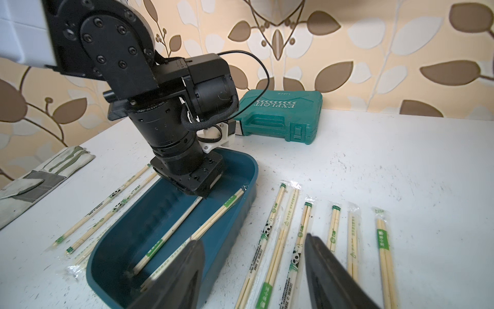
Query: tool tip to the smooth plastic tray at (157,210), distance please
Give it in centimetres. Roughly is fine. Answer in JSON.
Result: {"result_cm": 28}
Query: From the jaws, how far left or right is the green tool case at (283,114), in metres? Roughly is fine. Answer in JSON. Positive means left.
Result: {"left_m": -0.08}
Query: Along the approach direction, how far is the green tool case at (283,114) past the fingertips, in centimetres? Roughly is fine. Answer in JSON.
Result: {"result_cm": 38}
